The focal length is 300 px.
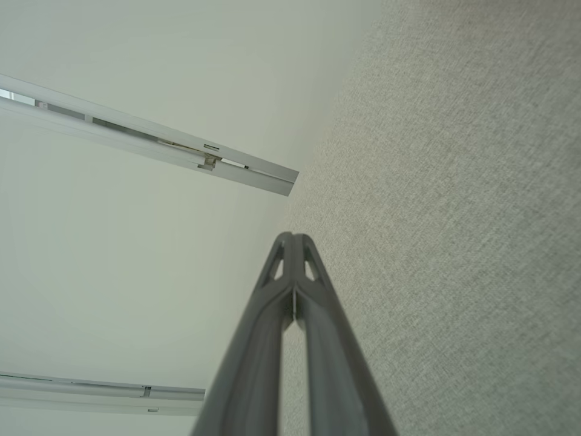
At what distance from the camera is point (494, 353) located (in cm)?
13.1

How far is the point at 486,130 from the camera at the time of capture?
159 mm

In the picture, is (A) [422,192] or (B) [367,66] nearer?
(A) [422,192]

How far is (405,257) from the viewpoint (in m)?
0.189

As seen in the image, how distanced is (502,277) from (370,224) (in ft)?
0.336

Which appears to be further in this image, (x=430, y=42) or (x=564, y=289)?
(x=430, y=42)

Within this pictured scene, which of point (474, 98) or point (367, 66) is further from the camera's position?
point (367, 66)

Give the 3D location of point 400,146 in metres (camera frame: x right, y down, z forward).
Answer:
(0.080, -0.052, 0.221)

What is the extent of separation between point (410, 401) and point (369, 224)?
0.116 metres

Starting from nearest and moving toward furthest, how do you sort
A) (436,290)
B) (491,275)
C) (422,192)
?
(491,275) < (436,290) < (422,192)

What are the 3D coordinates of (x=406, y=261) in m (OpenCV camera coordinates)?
(0.072, 0.027, 0.187)

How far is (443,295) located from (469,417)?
5.5cm

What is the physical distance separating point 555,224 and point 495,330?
0.169ft

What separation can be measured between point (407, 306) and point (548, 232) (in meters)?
0.082

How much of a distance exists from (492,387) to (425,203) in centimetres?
10.0

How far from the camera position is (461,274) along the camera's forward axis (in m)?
0.153

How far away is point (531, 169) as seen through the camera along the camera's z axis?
0.134 metres

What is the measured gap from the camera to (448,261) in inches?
6.35

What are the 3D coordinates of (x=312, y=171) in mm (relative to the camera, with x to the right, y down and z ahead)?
(27, -56, 366)

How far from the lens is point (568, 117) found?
0.409 feet

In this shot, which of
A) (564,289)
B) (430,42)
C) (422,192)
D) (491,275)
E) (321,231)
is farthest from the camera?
(321,231)

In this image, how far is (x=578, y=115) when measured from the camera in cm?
12.2

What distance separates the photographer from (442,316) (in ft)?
0.515
